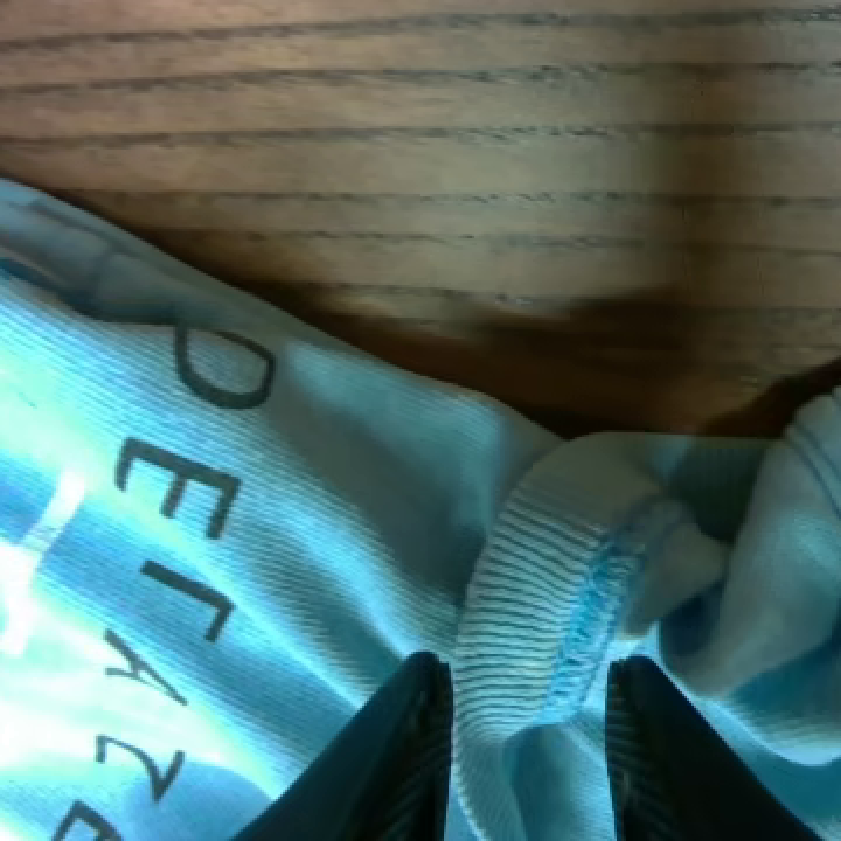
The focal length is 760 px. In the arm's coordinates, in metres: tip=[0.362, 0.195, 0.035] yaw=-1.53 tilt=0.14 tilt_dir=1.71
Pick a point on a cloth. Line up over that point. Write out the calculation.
Cloth: at (150, 515)
Spot straight below the gripper: (535, 638)
Offset right in the image ≈ -0.066 m
Offset up in the image ≈ 0.005 m
Image right, in the arm's axes = (cos(yaw), sin(yaw)) = (cos(-1.53), sin(-1.53)) = (0.041, -0.999)
Image up, in the arm's axes = (-sin(yaw), cos(yaw)) = (0.999, 0.041)
Move = offset right * image right + offset up * image up = -0.066 * (0.041, -0.999) + 0.005 * (0.999, 0.041) = (0.002, 0.066) m
New position = tip + move = (0.362, 0.195) + (0.002, 0.066) = (0.364, 0.261) m
Distance to move = sqrt(0.002^2 + 0.066^2) = 0.066 m
Lined up before moving (within 0.02 m)? 0.066 >= 0.02, so no
